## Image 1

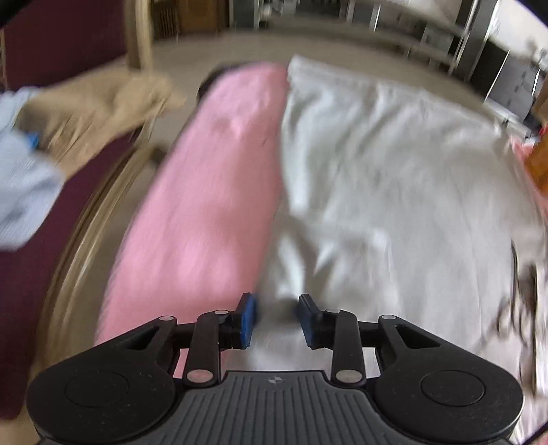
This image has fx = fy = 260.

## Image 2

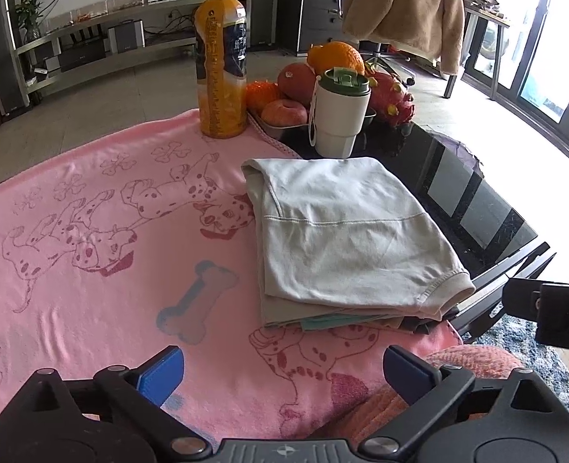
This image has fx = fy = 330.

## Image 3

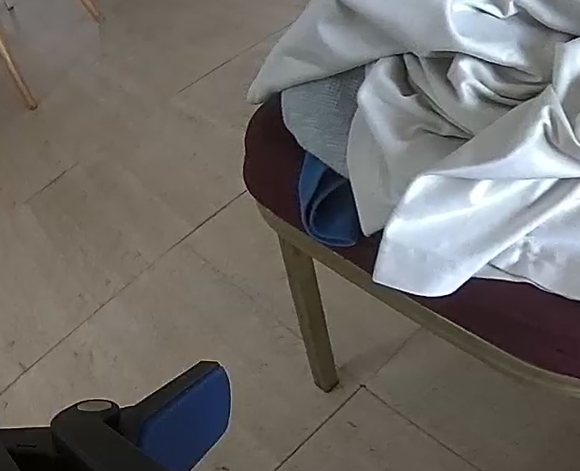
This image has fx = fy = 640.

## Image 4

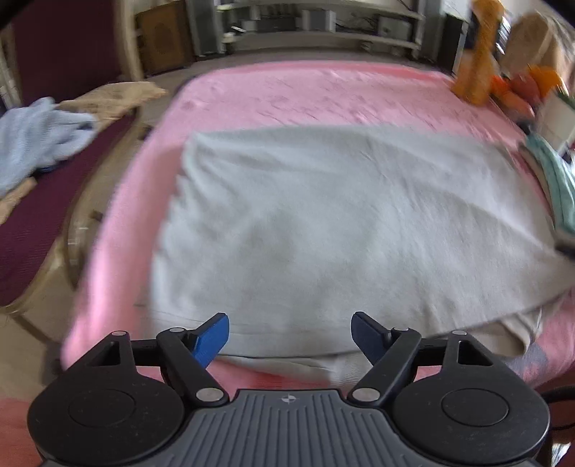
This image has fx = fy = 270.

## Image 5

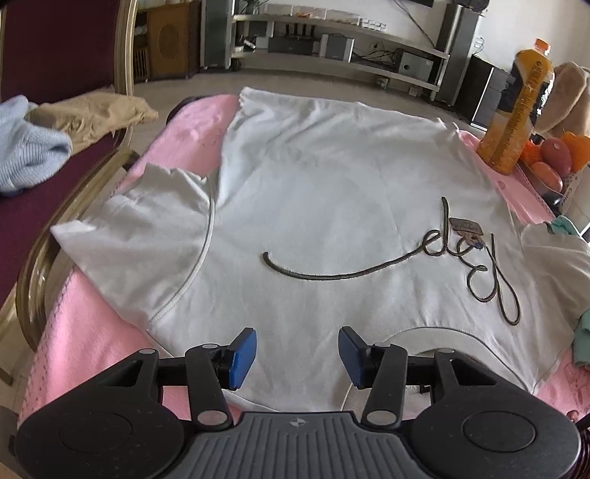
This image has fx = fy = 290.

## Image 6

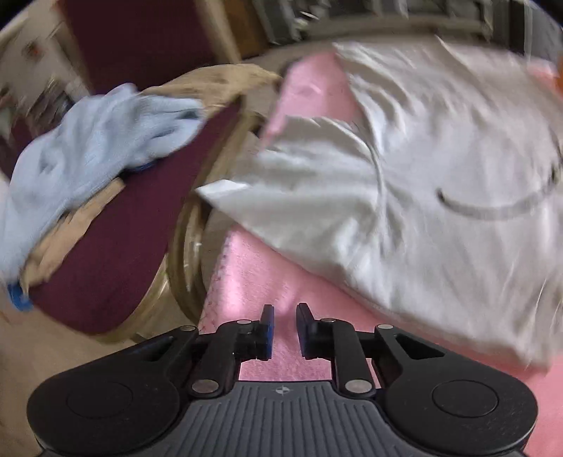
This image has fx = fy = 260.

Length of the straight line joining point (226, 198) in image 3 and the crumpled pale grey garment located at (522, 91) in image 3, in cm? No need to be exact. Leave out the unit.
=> 87
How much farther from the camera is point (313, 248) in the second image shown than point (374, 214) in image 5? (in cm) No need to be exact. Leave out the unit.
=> 7
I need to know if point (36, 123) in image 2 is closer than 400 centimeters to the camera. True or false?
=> true
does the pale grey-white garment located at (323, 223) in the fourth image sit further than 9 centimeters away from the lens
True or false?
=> true
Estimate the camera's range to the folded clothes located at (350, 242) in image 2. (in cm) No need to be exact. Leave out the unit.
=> 36
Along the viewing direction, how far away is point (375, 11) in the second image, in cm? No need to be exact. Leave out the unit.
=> 129
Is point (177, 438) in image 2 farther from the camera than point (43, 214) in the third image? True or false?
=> false
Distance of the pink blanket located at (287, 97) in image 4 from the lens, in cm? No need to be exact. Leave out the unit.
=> 36
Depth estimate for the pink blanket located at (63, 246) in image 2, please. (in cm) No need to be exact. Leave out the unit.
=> 39
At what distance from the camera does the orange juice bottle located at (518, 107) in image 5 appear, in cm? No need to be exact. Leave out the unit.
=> 35
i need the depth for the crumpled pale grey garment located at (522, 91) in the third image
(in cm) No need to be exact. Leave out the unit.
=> 31
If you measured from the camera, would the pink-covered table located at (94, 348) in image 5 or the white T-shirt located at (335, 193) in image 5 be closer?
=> pink-covered table
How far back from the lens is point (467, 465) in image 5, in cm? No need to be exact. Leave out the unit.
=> 4
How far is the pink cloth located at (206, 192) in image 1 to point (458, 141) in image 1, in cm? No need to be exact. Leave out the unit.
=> 35
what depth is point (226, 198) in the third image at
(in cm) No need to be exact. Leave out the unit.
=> 115
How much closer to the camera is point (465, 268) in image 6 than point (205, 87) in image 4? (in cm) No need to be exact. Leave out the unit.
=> 27
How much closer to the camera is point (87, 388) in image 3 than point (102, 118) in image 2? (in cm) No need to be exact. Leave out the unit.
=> 55
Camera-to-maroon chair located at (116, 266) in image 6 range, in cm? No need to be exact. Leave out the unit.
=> 17
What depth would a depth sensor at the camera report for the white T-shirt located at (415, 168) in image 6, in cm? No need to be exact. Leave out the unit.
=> 19
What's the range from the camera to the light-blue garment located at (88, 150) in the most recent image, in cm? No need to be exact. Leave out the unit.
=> 17
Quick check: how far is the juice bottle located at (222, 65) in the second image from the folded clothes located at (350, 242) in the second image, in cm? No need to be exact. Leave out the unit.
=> 36
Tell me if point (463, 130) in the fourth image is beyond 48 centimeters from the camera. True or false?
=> false
